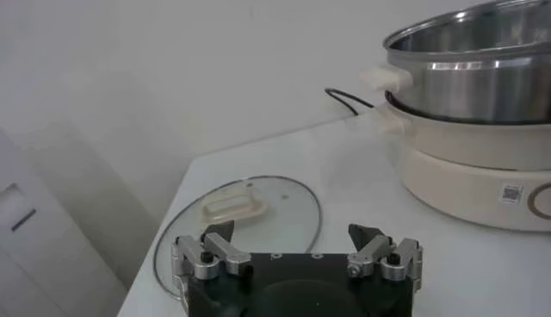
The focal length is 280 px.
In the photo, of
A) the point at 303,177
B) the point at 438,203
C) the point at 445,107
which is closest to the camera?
the point at 445,107

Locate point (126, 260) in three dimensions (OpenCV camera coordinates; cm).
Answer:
(-51.6, 34.7, 96.9)

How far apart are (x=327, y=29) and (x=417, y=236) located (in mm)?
478

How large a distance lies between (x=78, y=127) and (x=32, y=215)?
240 millimetres

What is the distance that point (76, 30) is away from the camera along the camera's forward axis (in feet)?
2.045

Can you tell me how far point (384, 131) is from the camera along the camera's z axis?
1.204 ft

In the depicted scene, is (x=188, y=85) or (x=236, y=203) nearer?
(x=236, y=203)

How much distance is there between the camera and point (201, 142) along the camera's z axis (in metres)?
0.762

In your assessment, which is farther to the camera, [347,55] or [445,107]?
[347,55]

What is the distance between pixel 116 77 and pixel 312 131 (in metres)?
0.495

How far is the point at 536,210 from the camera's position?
303mm

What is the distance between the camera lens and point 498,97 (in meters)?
0.263

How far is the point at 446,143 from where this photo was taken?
0.326 meters

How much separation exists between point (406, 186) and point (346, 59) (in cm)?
36.8

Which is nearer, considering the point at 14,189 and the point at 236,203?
the point at 236,203

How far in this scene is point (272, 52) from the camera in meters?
0.656

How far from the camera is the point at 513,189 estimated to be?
302 mm

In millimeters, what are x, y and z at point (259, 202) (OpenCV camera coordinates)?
(-28, 70, 463)

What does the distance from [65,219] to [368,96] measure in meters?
0.814

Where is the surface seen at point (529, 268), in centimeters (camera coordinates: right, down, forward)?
(26.8, 11.5, 29.7)

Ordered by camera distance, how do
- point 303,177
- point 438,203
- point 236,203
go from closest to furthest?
1. point 438,203
2. point 236,203
3. point 303,177

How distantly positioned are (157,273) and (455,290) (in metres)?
0.388

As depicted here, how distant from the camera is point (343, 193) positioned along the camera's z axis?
482 mm
